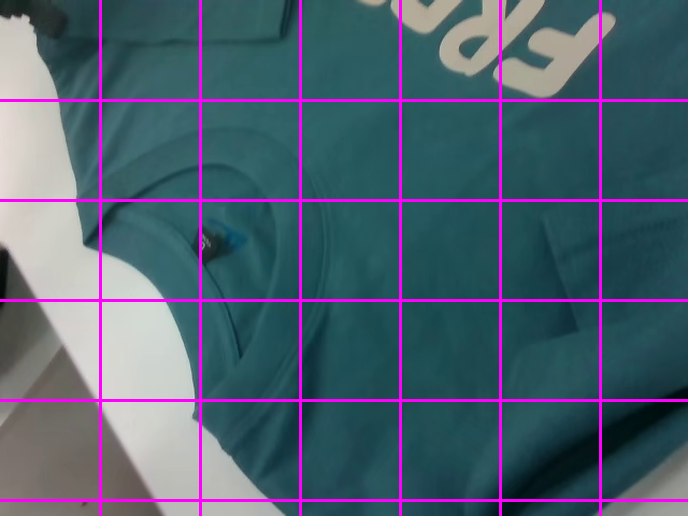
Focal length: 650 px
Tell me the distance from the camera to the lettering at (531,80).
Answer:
29.7 cm.
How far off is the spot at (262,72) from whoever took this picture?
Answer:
Depth: 39.0 cm.
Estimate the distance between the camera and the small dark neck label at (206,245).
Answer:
Roughly 34.7 cm.
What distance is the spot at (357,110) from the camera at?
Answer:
About 34.1 cm.
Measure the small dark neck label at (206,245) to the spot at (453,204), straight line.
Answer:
About 13.5 cm, straight-line.
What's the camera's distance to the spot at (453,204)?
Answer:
Maybe 29.3 cm.
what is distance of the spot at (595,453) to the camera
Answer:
It's about 22.9 cm away.
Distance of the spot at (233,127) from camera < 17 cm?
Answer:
No
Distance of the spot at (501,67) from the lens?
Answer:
Roughly 30.8 cm.
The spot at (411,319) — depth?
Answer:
It's roughly 28.2 cm from the lens.
